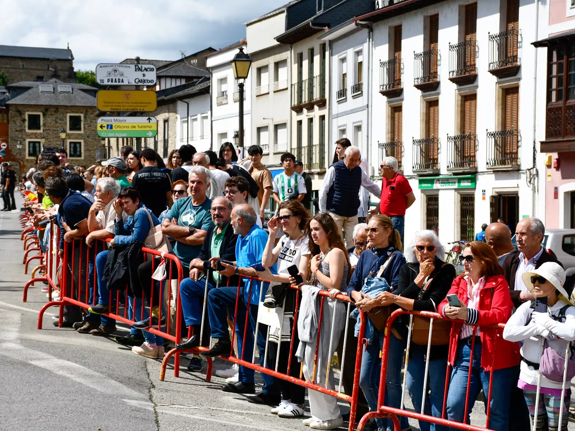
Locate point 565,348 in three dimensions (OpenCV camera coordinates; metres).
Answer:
(1.75, 0.84, 5.54)

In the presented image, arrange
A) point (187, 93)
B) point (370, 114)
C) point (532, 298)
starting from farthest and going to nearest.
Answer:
point (187, 93) → point (370, 114) → point (532, 298)

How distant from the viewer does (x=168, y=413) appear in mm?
6792

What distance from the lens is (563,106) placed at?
88.7ft

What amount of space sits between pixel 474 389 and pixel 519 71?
2440 centimetres

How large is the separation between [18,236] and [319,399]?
19.4 meters

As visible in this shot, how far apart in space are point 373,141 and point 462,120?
19.1 feet

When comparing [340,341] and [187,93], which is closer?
[340,341]

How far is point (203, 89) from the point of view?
55.9 m

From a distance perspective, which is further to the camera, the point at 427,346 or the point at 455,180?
the point at 455,180

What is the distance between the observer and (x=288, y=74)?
150 ft

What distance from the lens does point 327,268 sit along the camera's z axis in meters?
6.98

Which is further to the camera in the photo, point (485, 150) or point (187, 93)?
point (187, 93)

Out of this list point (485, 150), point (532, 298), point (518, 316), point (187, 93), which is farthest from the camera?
point (187, 93)

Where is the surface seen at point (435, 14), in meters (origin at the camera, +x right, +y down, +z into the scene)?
(5.52, -7.55, 32.88)

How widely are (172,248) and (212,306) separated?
1.71 m

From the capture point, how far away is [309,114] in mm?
43376

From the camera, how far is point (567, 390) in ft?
18.5

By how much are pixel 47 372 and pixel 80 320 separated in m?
2.83

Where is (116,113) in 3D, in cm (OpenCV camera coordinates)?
(-412, -246, 2120)

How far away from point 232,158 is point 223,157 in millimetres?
139

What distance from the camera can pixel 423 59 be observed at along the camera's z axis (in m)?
33.2

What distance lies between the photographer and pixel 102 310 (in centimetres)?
947
